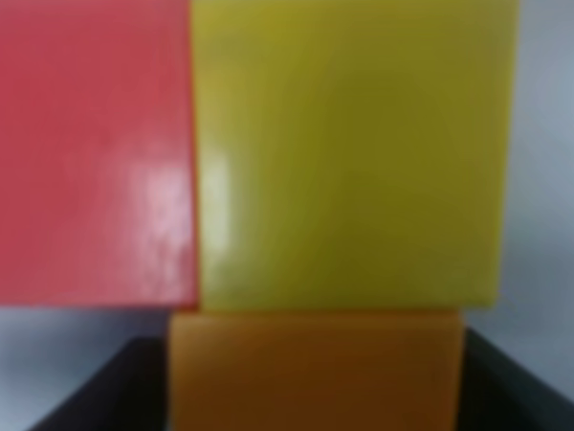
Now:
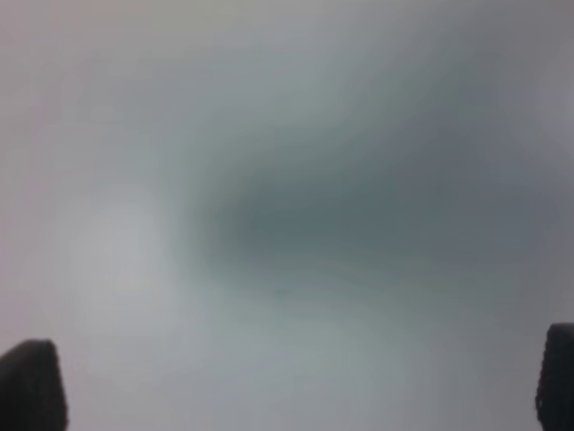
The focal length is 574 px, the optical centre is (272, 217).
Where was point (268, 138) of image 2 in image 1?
out of view
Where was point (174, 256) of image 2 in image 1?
out of view
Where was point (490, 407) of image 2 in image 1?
out of view
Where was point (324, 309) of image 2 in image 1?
out of view
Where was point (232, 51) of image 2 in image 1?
out of view
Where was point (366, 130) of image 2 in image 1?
out of view
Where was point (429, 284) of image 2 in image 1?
out of view
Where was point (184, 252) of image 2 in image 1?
out of view
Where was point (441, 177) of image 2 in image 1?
out of view
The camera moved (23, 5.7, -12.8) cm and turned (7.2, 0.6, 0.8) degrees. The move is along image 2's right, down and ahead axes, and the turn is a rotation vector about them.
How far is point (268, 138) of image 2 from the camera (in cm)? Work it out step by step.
Same point in image 1: out of view, so can't triangulate
Estimated depth ≈ 22.9 cm
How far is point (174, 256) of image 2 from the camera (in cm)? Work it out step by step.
Same point in image 1: out of view, so can't triangulate
Estimated depth ≈ 23.6 cm
